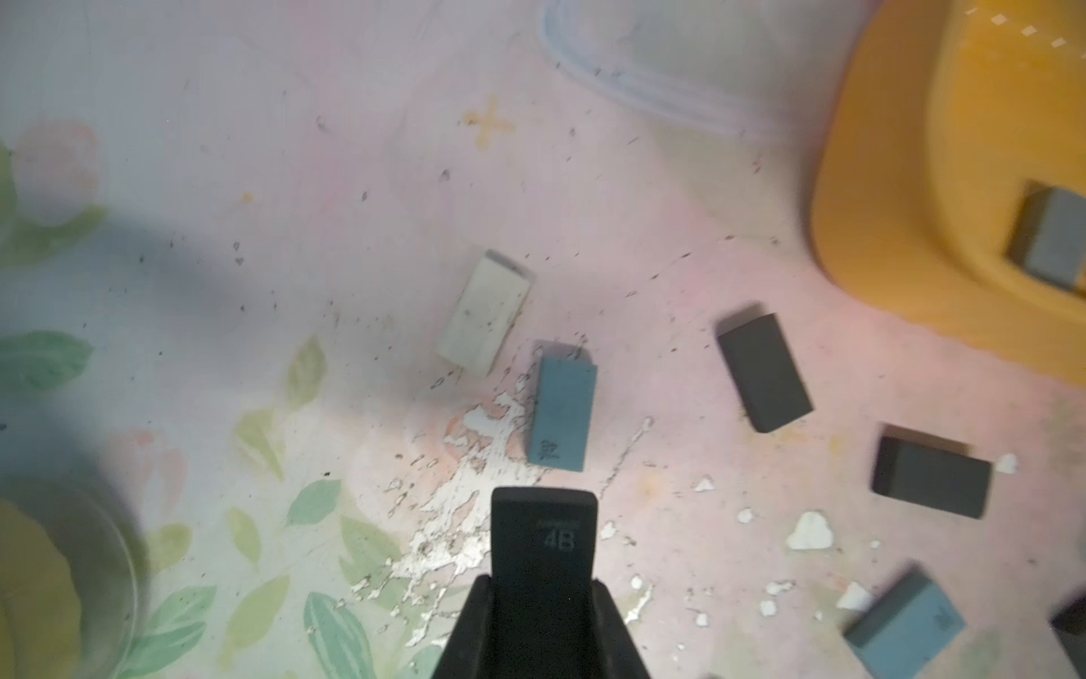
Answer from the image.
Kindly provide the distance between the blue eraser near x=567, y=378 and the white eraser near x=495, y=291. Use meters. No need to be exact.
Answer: 0.05 m.
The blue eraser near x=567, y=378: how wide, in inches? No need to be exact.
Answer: 1 in.
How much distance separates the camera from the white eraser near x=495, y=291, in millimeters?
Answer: 162 mm.
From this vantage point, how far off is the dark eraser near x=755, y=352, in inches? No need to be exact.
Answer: 7 in.
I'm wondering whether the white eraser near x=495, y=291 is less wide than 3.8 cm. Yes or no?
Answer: Yes.
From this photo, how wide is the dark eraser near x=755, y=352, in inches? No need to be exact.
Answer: 1 in.
